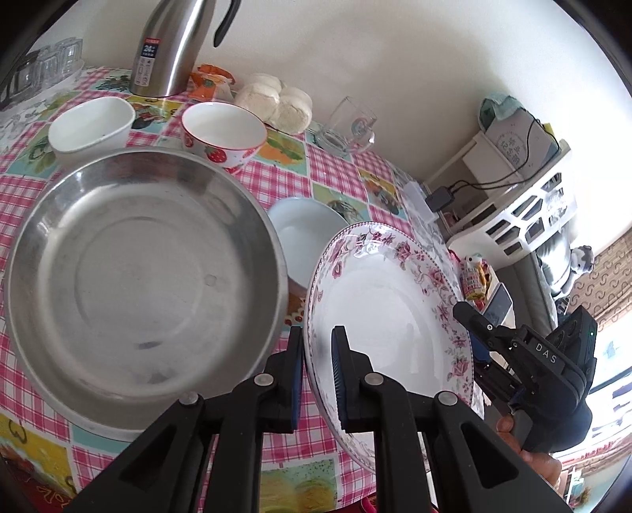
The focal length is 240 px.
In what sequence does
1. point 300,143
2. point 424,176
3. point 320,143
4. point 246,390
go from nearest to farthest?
point 246,390 → point 300,143 → point 320,143 → point 424,176

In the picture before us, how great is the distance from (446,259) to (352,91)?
0.480 meters

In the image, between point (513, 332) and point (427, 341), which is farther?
point (427, 341)

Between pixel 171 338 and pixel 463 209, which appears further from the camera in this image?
pixel 463 209

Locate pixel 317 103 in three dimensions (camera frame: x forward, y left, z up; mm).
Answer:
(504, -7, 420)

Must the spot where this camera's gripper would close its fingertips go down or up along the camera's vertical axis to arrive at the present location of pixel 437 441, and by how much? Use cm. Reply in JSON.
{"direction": "down", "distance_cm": 1.9}

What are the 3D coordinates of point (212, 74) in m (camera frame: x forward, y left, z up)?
(0.320, 0.199, 0.381)

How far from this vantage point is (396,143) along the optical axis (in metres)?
0.614

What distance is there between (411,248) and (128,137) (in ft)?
1.252

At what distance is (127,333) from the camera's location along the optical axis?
0.129m

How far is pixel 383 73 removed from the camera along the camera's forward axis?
430 mm

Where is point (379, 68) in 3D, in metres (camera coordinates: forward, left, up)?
(0.415, -0.155, 0.490)

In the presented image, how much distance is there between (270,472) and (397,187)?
1.987 ft

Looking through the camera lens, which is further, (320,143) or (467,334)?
(320,143)

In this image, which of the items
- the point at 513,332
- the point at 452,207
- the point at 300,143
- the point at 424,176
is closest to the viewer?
the point at 513,332

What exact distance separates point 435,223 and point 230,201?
0.574 meters

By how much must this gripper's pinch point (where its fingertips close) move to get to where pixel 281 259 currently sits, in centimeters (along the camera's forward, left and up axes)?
(6.2, 2.7, 4.4)

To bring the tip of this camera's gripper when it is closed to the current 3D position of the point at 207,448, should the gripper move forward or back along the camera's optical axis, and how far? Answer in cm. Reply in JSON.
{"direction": "back", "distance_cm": 7.4}

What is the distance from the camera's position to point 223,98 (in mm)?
339

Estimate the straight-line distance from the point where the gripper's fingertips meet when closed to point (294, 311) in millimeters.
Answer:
120

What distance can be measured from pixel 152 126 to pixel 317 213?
288 mm

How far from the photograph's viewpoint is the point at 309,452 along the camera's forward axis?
0.180 m

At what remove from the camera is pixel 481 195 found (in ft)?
2.554

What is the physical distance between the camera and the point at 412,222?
1.668 feet

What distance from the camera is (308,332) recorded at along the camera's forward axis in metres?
0.105

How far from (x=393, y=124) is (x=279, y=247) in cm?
58.7

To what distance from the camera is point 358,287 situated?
0.568 ft
